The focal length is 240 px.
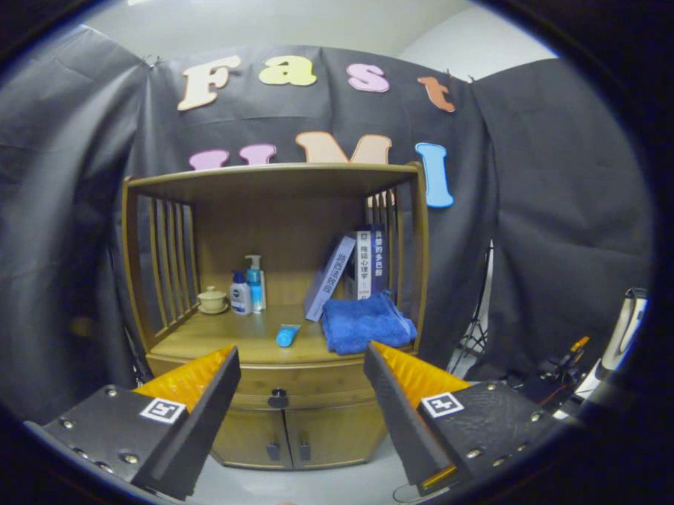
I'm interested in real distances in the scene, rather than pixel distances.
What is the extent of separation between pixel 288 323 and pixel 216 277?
11.44 inches

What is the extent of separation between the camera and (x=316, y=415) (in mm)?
395

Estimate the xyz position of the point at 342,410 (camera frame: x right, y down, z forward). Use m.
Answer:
(0.026, 0.372, 0.403)

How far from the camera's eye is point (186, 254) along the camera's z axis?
23.63 inches

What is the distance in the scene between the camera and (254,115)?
2.351ft

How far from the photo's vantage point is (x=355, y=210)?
75.7cm

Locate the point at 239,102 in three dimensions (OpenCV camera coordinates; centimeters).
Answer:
(-33.9, -65.7, 69.9)

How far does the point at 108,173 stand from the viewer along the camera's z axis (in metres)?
0.497

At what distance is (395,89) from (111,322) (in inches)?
61.63

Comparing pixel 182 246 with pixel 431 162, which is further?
pixel 431 162

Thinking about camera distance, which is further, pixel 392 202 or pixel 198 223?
pixel 198 223

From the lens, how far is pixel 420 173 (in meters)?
0.420

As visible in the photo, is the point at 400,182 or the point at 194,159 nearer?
the point at 400,182

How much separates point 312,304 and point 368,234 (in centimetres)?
24.1

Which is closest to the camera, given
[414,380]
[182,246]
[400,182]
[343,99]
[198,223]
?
[414,380]

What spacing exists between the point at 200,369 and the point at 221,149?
83.5 centimetres

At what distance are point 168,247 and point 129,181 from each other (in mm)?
235

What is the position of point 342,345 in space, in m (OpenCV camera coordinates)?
(0.014, 0.189, 0.405)

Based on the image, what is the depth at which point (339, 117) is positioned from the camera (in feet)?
2.615

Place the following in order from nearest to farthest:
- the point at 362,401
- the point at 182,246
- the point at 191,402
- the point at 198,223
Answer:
1. the point at 191,402
2. the point at 362,401
3. the point at 182,246
4. the point at 198,223

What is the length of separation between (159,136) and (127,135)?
0.139m

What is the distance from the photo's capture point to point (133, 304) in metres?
0.317

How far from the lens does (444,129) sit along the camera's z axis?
0.913 metres
